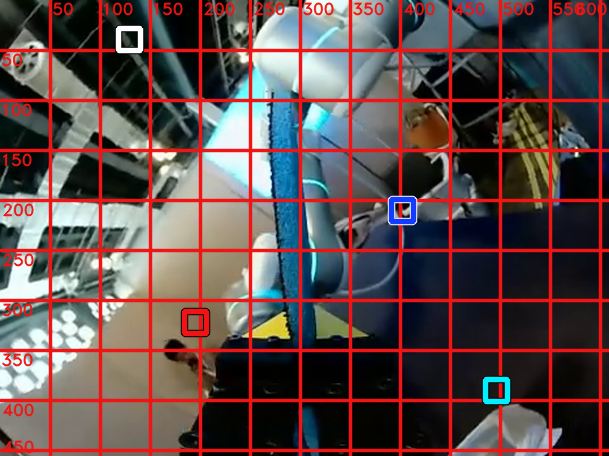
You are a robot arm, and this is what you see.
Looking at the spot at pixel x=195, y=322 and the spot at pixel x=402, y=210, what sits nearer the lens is the spot at pixel x=402, y=210.
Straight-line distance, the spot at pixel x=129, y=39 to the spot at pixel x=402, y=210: 5.42 m.
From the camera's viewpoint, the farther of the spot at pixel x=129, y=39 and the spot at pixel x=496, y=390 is the spot at pixel x=129, y=39.
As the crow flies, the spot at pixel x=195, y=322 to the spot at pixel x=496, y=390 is 2.54 m.
